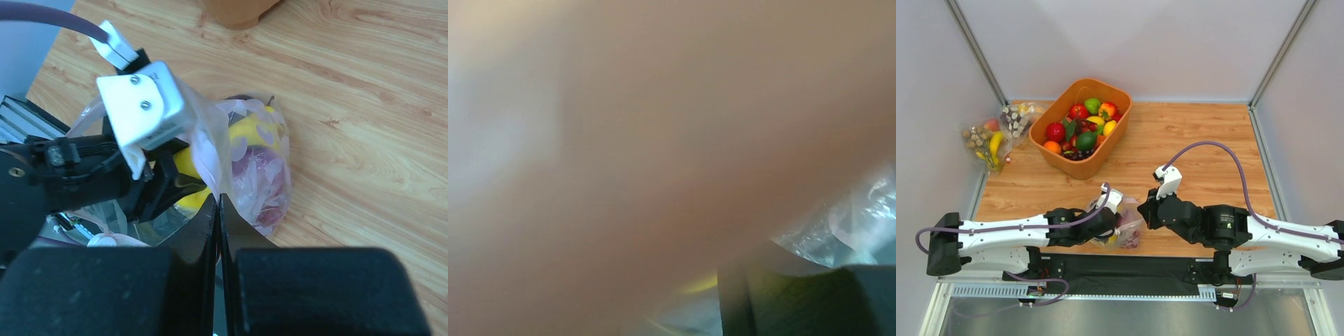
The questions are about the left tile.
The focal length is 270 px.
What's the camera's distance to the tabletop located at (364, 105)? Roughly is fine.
I'd estimate 0.36 m.
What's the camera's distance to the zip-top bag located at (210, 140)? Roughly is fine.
I'd estimate 0.16 m.
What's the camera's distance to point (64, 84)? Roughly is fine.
I'd estimate 0.55 m.
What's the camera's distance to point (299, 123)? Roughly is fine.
I'd estimate 0.38 m.
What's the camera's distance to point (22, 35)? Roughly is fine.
I'd estimate 0.58 m.
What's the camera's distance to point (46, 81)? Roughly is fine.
I'd estimate 0.57 m.
